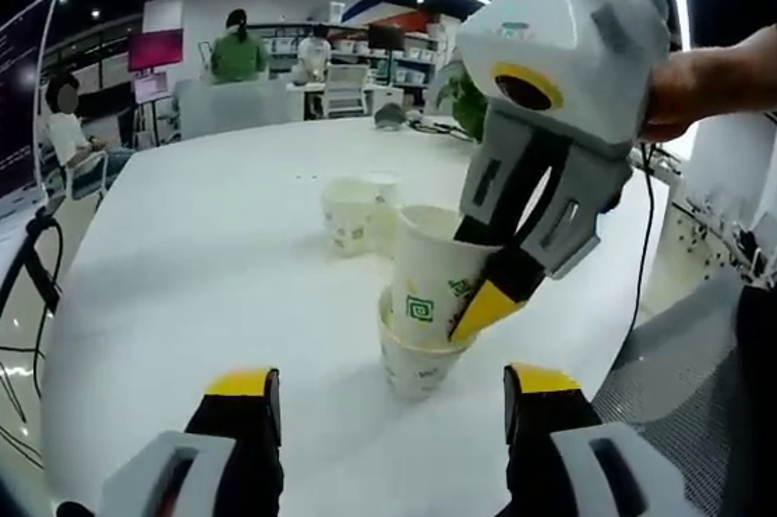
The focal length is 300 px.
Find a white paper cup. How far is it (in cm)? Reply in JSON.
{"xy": [435, 266], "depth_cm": 15.5}
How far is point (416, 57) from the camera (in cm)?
482.0
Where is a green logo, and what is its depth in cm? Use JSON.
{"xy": [420, 310], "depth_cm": 17.0}
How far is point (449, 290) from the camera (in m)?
0.160
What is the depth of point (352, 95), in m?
2.908
